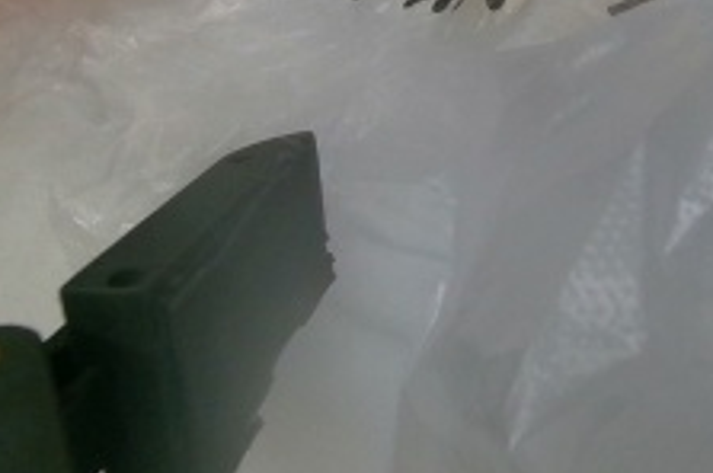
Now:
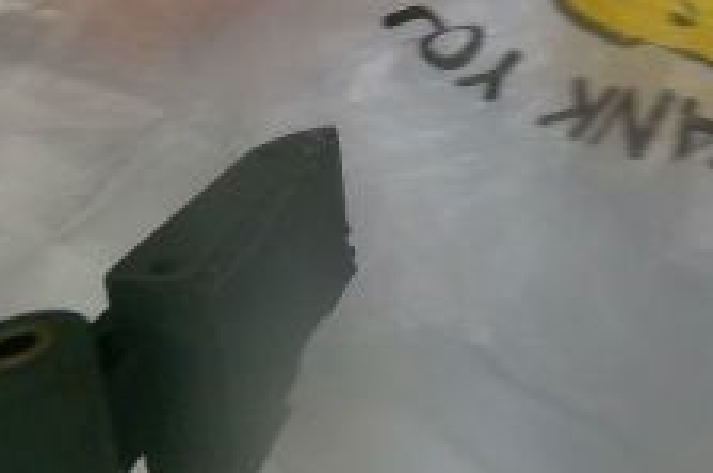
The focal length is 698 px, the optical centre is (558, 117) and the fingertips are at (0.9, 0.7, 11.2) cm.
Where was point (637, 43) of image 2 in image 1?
out of view
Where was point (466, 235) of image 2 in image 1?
[330, 111]
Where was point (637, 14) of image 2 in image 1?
out of view
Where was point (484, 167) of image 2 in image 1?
[349, 50]
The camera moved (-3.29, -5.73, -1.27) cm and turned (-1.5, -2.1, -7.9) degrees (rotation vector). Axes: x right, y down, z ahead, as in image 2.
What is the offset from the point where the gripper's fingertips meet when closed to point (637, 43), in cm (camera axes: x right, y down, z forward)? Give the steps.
In image 1: out of view, so can't triangulate
Depth by eye ≈ 27.4 cm
Right of the camera = (x − centre x) × depth ÷ focal length = (637 − 558) × 27.4 ÷ 698 = 3.1 cm
Down from the camera = (y − centre y) × depth ÷ focal length = (43 − 117) × 27.4 ÷ 698 = -2.9 cm
Offset = (right, down, depth) − fingertips = (3.1, -2.9, 27.4) − (0.9, 0.7, 11.2) = (2.2, -3.6, 16.2) cm
Between the fingers? no
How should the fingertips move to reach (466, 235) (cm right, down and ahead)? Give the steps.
In image 1: (330, 111)
Lens distortion: small
Without the rotation = (330, 111) rotated by (1.5, 2.1, 7.9) degrees = (362, 64)
Parallax in y = 64 − 235 = -171 px
Pixels from centre = 64 − 117 = -53 px
Depth = (focal length × move down − pixels from centre × move ahead) ÷ parallax = (698 × (-5.73) − (-53) × (-1.27)) ÷ (-171) = (-3999.54 − 67.31) ÷ (-171) = -4066.85 ÷ (-171) = 23.8 cm
Right of the camera = (x − centre x) × depth ÷ focal length = (466 − 558) × 23.8 ÷ 698 = -3.1 cm
Down from the camera = (y − centre y) × depth ÷ focal length = (235 − 117) × 23.8 ÷ 698 = 4.0 cm
Offset = (right, down, depth) − fingertips = (-3.1, 4.0, 23.8) − (0.9, 0.7, 11.2) = (-4.0, 3.3, 12.6) cm
Between the fingers? no
